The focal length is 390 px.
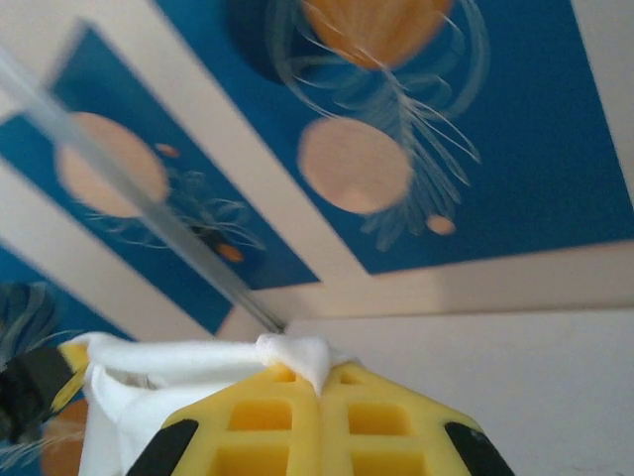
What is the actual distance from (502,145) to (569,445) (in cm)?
37.8

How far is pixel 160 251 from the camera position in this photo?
2.891 ft

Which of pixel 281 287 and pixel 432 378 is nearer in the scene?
pixel 432 378

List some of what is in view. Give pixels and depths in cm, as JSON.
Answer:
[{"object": "shirt", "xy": [297, 355], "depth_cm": 8.5}]

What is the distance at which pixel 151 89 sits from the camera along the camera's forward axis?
0.624m

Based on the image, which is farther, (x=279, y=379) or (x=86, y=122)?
(x=86, y=122)

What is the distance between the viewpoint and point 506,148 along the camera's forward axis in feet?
1.506

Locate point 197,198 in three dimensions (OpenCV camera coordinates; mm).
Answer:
(-240, -80, 796)

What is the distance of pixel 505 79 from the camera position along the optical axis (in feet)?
1.331

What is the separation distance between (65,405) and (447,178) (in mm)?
511

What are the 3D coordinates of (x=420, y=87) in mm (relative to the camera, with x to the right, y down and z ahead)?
(122, -173, 448)

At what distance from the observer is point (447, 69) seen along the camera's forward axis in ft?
1.384

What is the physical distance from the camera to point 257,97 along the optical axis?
55.1 cm

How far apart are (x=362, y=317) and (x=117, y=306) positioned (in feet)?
1.699

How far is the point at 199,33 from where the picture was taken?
51.3 cm

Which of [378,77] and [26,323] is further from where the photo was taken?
[26,323]

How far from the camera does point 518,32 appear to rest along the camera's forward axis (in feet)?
1.218

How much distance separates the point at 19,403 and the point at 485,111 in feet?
1.829
